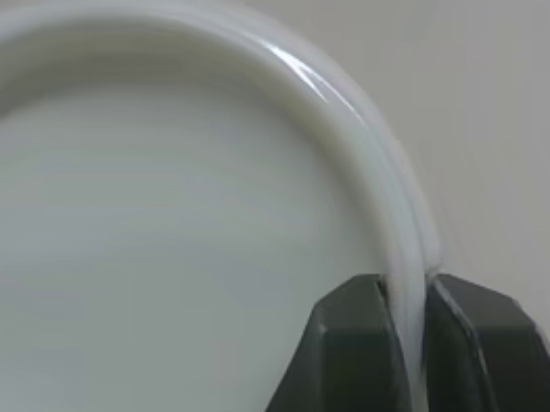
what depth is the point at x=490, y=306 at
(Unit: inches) approx. 3 inches
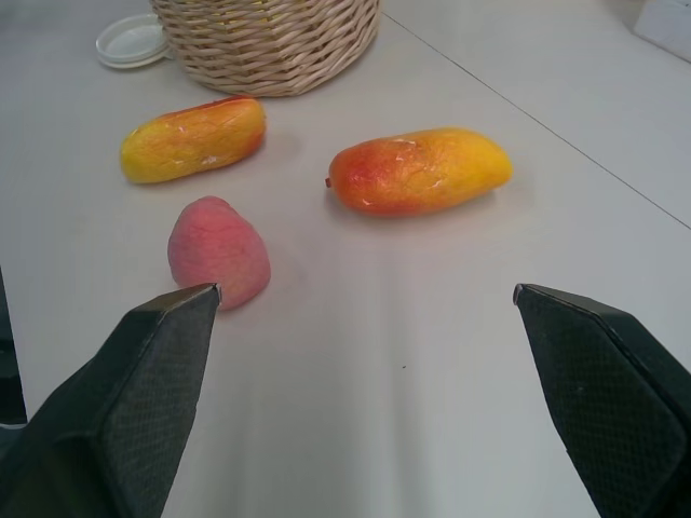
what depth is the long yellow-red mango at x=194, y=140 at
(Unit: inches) approx. 12 inches
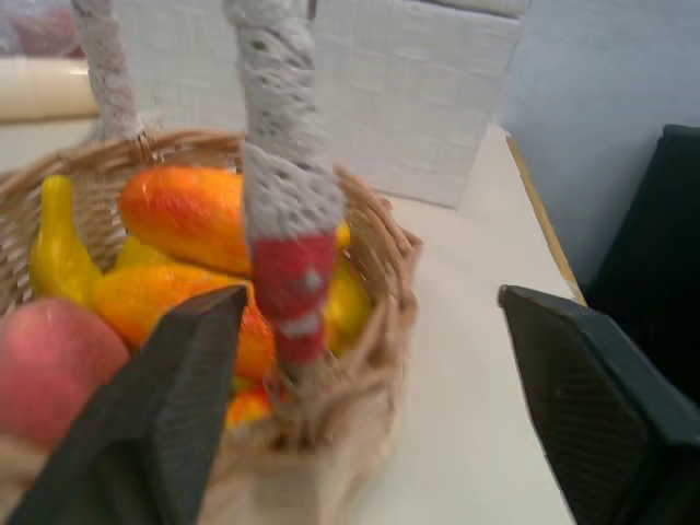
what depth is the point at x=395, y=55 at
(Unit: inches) approx. 14 inches
